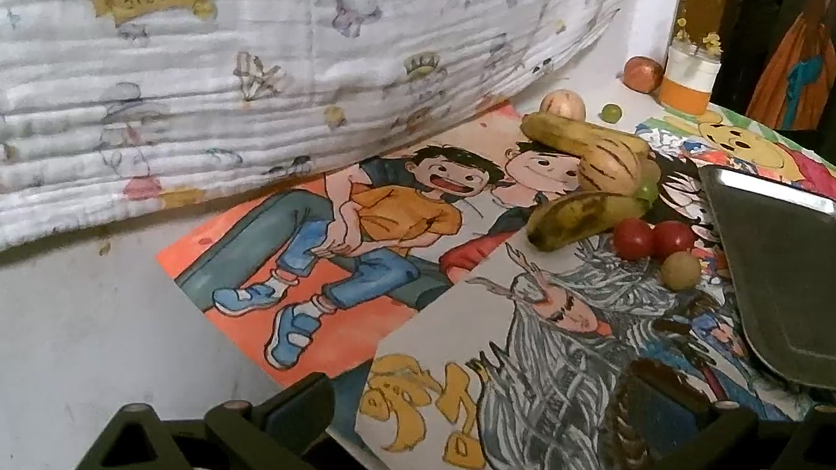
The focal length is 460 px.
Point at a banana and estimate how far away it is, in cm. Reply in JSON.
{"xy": [564, 221], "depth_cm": 28.5}
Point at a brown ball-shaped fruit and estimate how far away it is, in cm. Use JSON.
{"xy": [681, 268], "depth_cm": 27.3}
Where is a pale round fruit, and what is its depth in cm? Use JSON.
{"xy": [567, 103], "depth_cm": 44.3}
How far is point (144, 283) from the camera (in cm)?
21.0
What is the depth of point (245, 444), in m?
0.074
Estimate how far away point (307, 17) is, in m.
0.227
